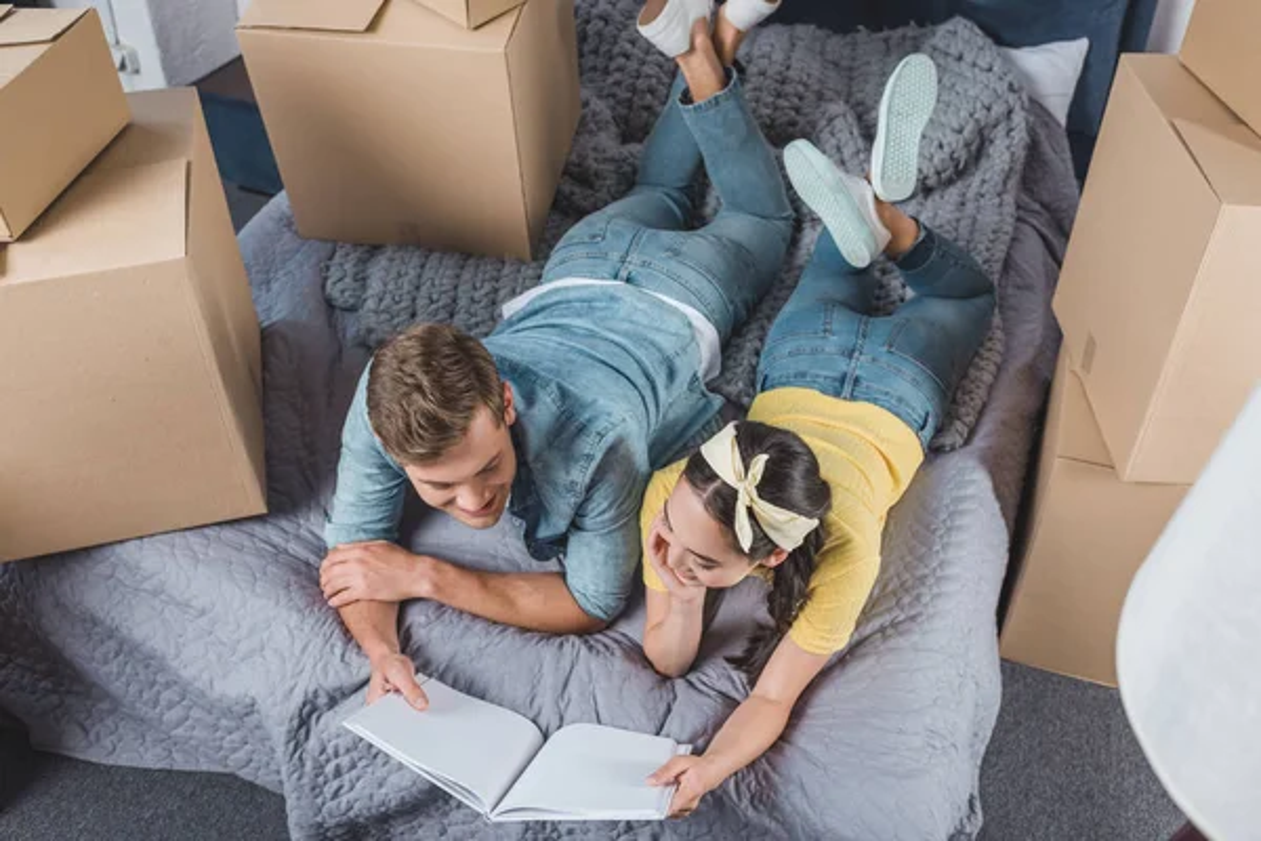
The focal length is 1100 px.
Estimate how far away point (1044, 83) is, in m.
1.772
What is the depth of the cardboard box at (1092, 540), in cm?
130.7
